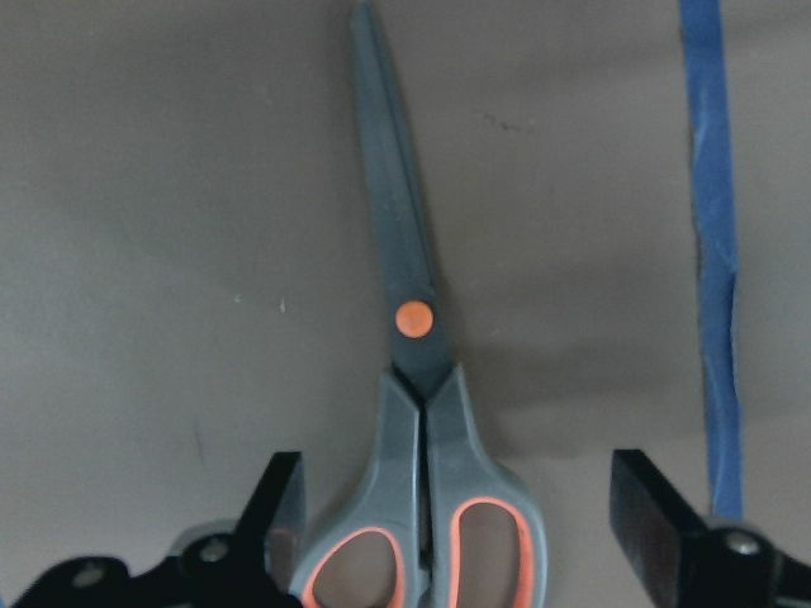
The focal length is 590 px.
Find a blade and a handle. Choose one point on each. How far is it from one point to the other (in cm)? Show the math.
Blade: pixel (421, 360), depth: about 17.4 cm
Handle: pixel (465, 478), depth: about 17.2 cm
Offset in the image plane: about 3.6 cm
Depth offset = 17.4 - 17.2 = 0.2 cm
Straight-line distance = sqrt(offset in the image plane^2 + depth offset^2) = sqrt(3.6^2 + 0.2^2) = 3.6 cm
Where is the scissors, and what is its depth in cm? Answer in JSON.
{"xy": [426, 437], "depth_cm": 17.3}
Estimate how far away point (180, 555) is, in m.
0.099
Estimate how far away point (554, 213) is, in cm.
16.5
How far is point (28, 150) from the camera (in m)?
0.164
